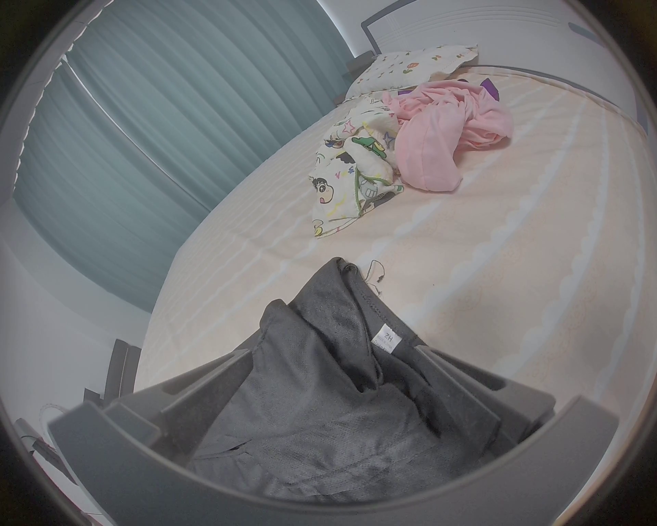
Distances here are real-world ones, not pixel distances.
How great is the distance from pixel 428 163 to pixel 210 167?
4.957 ft

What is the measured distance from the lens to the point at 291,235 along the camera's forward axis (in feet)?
0.94

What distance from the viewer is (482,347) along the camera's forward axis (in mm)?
92

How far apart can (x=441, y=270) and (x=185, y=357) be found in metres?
0.45

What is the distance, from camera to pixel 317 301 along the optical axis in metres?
0.17

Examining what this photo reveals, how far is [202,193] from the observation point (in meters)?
1.19

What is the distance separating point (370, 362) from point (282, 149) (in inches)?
41.74

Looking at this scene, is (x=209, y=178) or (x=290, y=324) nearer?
(x=290, y=324)

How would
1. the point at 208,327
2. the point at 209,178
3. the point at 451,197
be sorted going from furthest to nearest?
the point at 209,178, the point at 208,327, the point at 451,197

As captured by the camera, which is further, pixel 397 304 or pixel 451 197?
pixel 451 197

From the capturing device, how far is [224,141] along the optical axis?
1029mm

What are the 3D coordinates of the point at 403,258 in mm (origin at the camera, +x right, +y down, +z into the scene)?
(73, -5, 163)

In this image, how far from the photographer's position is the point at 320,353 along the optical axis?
0.418 ft

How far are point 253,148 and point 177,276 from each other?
1.05 metres

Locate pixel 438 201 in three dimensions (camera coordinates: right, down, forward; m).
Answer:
(0.124, -0.069, 0.174)

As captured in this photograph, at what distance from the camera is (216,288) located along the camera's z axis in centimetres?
34.0

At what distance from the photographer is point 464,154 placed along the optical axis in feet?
0.62

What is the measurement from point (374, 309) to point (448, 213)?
0.13 meters

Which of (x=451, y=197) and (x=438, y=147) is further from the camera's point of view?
(x=451, y=197)

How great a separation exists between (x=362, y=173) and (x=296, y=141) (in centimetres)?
83.2

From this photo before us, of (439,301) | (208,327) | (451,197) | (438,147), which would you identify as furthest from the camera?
(208,327)

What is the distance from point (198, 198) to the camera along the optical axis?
119.4 cm

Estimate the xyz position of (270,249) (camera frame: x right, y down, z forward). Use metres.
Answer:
(-0.100, -0.025, 0.300)
